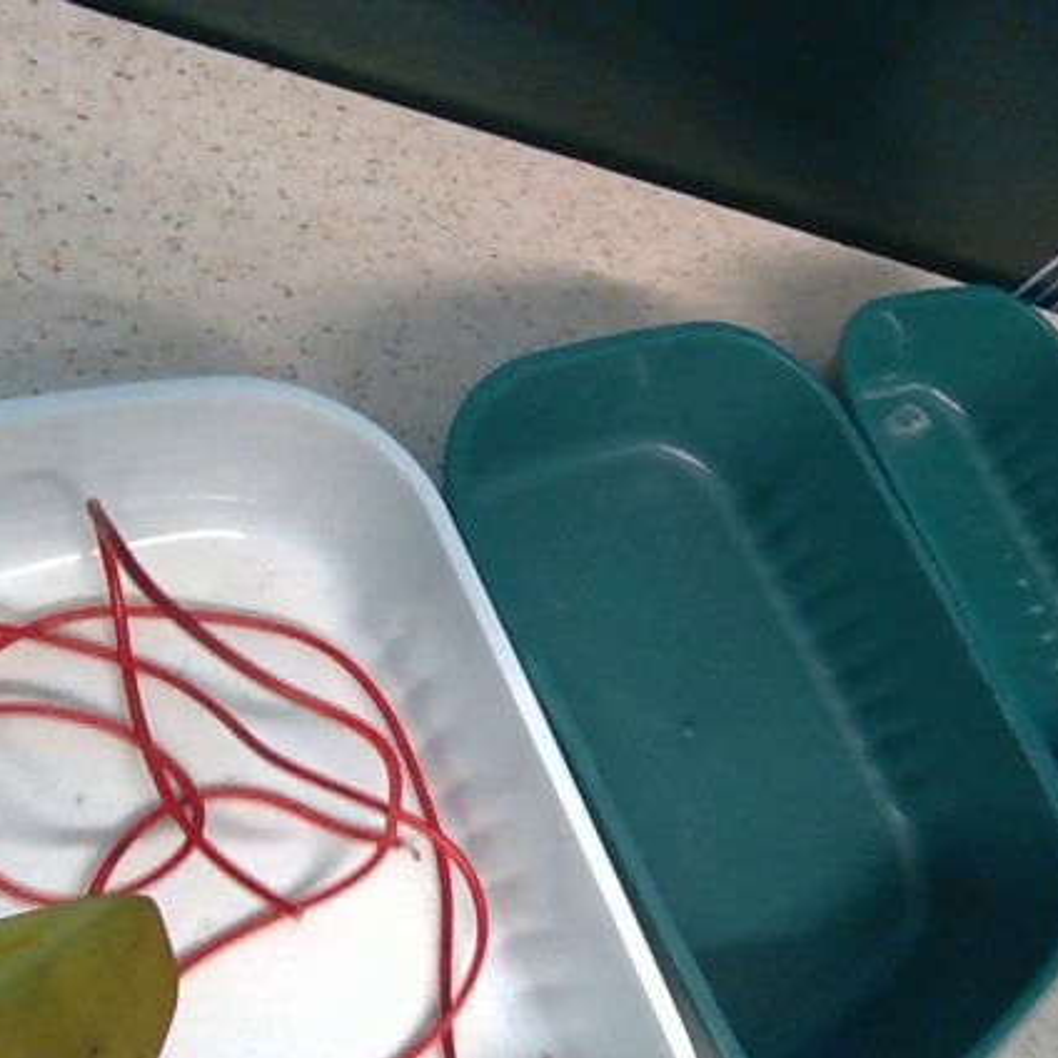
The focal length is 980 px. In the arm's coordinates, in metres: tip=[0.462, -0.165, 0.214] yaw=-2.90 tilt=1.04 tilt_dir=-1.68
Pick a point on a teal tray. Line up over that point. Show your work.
Teal tray: pixel (817, 787)
Going straight down, the gripper lands at: (261, 1028)
Gap right in the picture ≈ 0.184 m
Gap up in the picture ≈ 0.090 m
Picture right, in the arm's axes = (cos(yaw), sin(yaw)) = (cos(-2.90), sin(-2.90)) = (-0.971, -0.239)
Picture up, in the arm's axes = (-sin(yaw), cos(yaw)) = (0.239, -0.971)
Move = gap right × picture right + gap up × picture up = 0.184 × (-0.971, -0.239) + 0.090 × (0.239, -0.971) = (-0.157, -0.131) m
Goal = tip + move = (0.462, -0.165) + (-0.157, -0.131) = (0.305, -0.296) m
Distance to move = √((-0.157)² + (-0.131)²) = 0.204 m
Lined up to begin with (within 0.02 m)? 0.204 ≥ 0.02, so no
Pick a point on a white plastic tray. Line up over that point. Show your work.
White plastic tray: pixel (268, 500)
Going straight down, the gripper lands at: (261, 1028)
Gap right in the picture ≈ -0.027 m
Gap up in the picture ≈ 0.138 m
Picture right, in the arm's axes = (cos(yaw), sin(yaw)) = (cos(-2.90), sin(-2.90)) = (-0.971, -0.239)
Picture up, in the arm's axes = (-sin(yaw), cos(yaw)) = (0.239, -0.971)
Move = gap right × picture right + gap up × picture up = -0.027 × (-0.971, -0.239) + 0.138 × (0.239, -0.971) = (0.059, -0.128) m
Goal = tip + move = (0.462, -0.165) + (0.059, -0.128) = (0.521, -0.293) m
Distance to move = √(0.059² + (-0.128)²) = 0.141 m
Lined up to begin with (within 0.02 m)? 0.141 ≥ 0.02, so no
